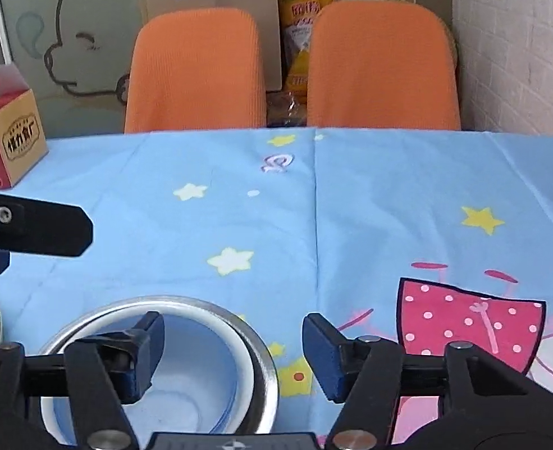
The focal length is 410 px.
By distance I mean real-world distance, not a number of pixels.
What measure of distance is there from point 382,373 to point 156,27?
1.069 m

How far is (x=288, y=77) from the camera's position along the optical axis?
1.269m

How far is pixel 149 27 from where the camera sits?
95.6 cm

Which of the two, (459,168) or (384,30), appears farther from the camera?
(384,30)

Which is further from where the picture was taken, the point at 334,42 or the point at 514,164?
the point at 334,42

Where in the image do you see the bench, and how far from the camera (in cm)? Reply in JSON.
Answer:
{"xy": [376, 210], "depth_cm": 40.9}

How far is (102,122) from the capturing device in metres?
1.635

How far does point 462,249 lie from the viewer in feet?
1.153

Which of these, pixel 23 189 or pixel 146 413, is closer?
pixel 146 413

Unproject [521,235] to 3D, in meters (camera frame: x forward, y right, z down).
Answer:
(0.362, 0.241, 0.011)

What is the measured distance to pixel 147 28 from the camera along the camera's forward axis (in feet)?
3.151

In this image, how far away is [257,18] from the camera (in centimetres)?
115.4

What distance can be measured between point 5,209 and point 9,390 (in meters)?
0.075

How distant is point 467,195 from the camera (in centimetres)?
42.5

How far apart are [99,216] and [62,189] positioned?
105mm

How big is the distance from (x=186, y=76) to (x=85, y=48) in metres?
0.804

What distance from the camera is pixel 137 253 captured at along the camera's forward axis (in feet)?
1.209

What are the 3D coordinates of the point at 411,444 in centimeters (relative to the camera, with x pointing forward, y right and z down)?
(5.6, 2.1, 3.3)

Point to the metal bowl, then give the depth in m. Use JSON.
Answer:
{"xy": [264, 365], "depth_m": 0.211}
